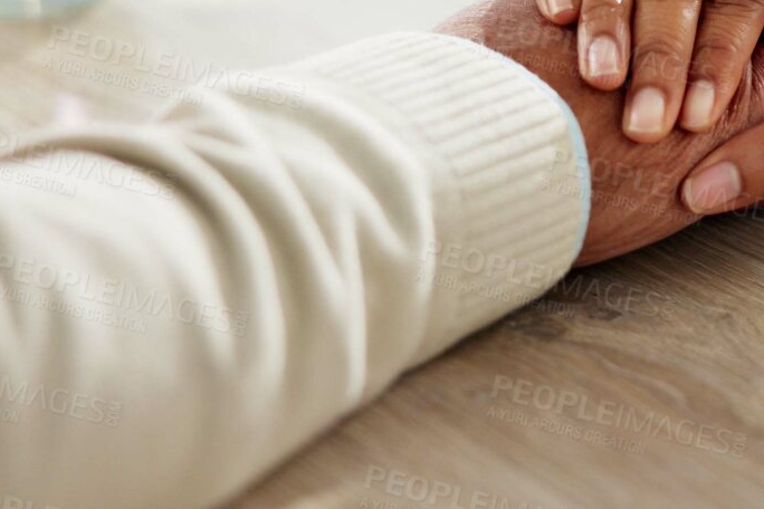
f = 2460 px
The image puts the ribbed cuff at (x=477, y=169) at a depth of twenty-seven inches.
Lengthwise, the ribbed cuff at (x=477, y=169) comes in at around three inches.
